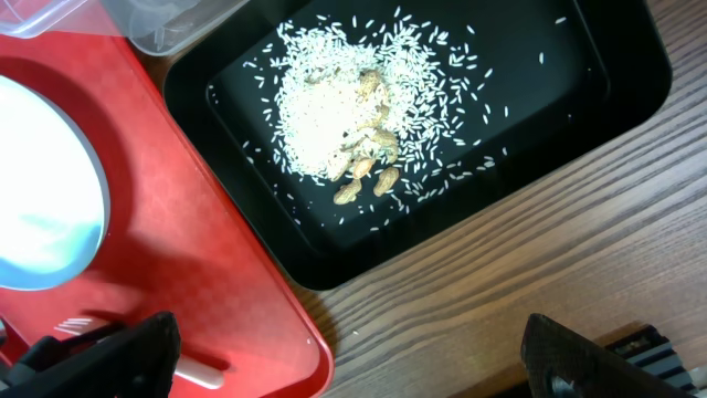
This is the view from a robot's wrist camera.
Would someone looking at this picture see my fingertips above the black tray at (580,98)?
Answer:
no
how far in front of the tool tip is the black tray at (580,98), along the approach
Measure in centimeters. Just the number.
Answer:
18.3
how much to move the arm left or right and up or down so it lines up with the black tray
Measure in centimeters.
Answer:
15.9 right, 3.1 up
